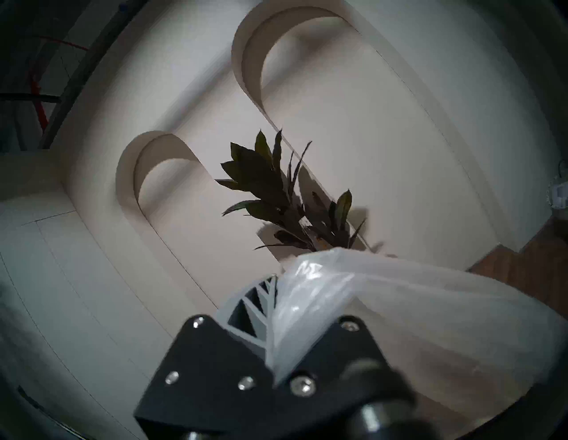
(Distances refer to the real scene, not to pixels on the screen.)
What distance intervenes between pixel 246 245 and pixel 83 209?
1.462m

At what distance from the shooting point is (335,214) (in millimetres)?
1192

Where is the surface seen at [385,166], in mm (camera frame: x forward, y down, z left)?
(1310, -328, -667)

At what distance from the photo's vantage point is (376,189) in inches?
53.22

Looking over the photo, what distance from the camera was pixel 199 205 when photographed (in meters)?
1.606

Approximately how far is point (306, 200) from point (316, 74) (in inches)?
31.57

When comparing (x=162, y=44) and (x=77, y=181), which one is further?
(x=77, y=181)

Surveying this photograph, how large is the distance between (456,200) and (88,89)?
2850 millimetres

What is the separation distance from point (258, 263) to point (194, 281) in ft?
1.980

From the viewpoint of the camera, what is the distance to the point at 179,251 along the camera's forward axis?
1.739 metres

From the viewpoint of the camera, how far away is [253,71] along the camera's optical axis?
4.416ft

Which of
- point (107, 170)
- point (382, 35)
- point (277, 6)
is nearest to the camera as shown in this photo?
point (382, 35)

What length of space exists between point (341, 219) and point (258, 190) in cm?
49.9

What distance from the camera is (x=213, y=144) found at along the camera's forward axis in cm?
130.4

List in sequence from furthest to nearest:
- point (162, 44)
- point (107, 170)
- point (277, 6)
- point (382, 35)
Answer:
point (107, 170) > point (162, 44) > point (277, 6) > point (382, 35)

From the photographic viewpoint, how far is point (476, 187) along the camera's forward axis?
3.839 feet

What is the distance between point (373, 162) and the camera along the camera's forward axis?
4.337 ft

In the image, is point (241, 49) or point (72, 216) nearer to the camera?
point (241, 49)

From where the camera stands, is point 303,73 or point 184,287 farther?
point 184,287

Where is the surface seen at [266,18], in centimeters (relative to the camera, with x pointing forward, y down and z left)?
(122.0, -131.3, 8.8)

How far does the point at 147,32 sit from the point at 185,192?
3.954ft

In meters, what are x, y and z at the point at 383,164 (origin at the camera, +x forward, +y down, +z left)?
(1.310, -0.340, -0.648)

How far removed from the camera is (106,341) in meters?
1.236
